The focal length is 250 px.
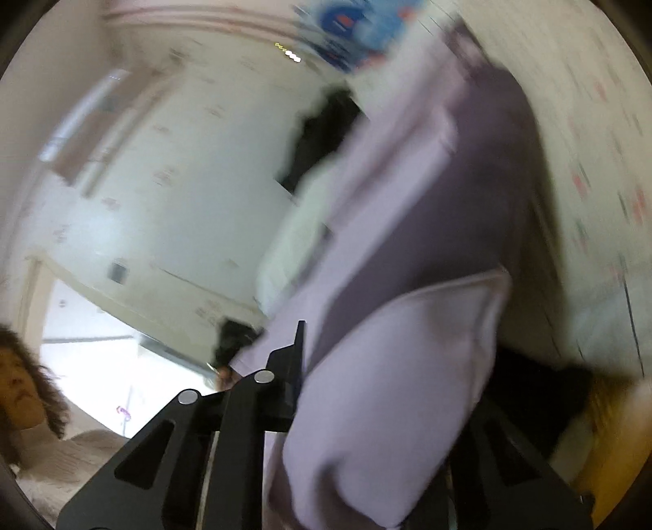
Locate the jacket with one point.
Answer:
(428, 245)

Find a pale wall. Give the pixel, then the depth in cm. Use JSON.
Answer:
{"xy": [171, 184], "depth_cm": 113.4}

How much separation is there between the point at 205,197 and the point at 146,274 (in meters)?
0.506

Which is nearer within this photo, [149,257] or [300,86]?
[149,257]

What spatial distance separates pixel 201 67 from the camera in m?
1.285

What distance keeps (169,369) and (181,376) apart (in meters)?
0.260

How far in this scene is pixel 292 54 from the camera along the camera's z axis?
113.8 cm

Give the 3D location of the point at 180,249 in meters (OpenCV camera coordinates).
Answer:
(-0.711, -0.074, 1.103)

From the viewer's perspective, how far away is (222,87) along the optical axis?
130.7 centimetres

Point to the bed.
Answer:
[591,143]

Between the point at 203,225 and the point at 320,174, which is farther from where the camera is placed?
the point at 203,225

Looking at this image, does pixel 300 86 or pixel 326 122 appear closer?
pixel 326 122

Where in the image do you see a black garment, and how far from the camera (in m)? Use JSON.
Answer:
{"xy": [322, 139], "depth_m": 0.997}

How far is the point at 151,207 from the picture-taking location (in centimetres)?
108.3

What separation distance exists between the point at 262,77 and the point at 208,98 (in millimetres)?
400

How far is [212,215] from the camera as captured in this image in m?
1.179

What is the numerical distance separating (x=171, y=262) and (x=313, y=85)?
1.379 metres

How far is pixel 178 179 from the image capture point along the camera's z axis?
1.151 m

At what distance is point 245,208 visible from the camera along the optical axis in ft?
4.046

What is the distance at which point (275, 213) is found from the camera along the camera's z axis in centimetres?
127.7

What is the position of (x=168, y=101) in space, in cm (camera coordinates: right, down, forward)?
(-105.4, -110.0, 118.5)
